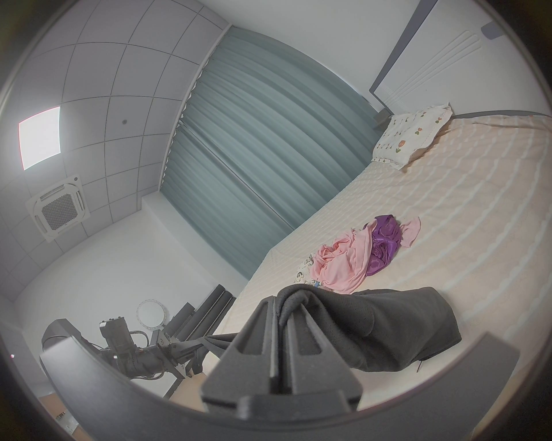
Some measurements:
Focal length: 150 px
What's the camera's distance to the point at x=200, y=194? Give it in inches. About 94.2 in
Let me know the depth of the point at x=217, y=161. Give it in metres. About 1.998 m
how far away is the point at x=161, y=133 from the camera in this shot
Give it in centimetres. About 182.1 cm
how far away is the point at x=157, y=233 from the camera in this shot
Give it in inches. About 101.9 in
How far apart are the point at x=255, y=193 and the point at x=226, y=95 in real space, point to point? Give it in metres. About 1.384 m
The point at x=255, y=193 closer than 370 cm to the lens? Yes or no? Yes
